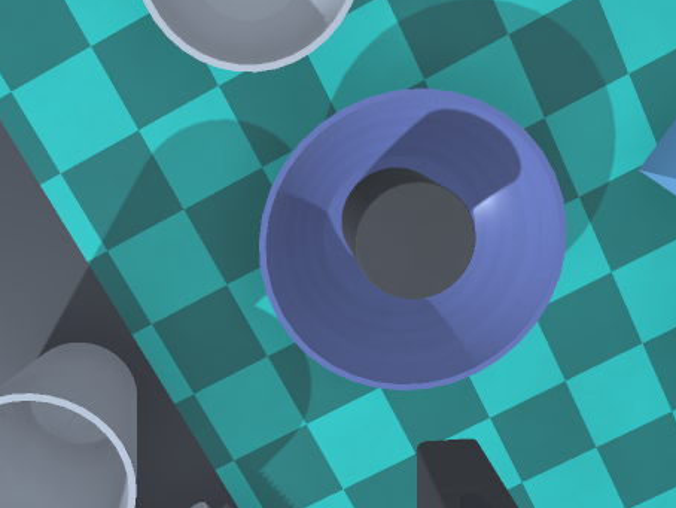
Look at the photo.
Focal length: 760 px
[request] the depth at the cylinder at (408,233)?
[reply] 32.8 centimeters
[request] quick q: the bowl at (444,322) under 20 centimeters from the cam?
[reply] nope
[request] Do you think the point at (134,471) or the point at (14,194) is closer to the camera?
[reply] the point at (134,471)
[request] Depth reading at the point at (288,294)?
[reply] 35.8 centimeters
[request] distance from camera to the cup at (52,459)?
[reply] 36.7 centimeters
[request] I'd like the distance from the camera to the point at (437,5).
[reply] 36.1 centimeters
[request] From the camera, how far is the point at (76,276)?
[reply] 37.0 centimeters
